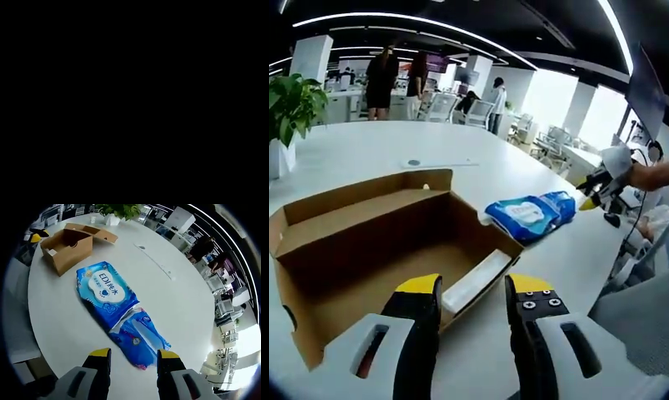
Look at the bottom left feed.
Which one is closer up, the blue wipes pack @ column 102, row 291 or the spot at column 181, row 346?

blue wipes pack @ column 102, row 291

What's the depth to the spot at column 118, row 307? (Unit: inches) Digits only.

7.5

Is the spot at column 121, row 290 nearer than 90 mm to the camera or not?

No.

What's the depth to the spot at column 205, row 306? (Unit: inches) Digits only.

17.5

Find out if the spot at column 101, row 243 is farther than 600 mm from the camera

No.

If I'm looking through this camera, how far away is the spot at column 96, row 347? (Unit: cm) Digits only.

17.6

